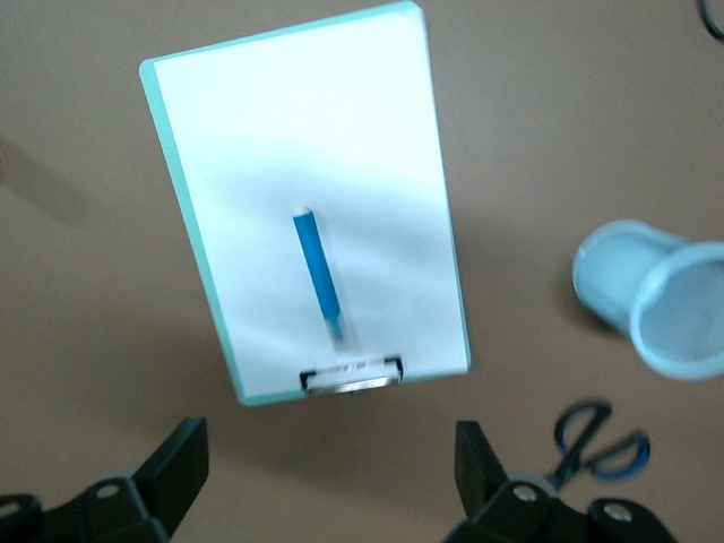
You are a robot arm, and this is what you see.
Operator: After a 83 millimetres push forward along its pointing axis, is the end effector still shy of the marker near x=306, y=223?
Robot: yes
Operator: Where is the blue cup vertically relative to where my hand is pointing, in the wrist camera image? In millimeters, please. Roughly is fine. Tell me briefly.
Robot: About 40 millimetres up.
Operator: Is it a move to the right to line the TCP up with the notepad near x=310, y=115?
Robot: no
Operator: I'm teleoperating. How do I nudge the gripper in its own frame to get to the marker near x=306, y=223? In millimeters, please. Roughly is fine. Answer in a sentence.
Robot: Move 35 millimetres left, 77 millimetres up and 206 millimetres forward.
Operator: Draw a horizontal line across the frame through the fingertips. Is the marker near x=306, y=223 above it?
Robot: Yes.
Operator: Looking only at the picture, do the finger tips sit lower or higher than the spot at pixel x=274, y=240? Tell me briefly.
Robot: The finger tips are lower in the picture.
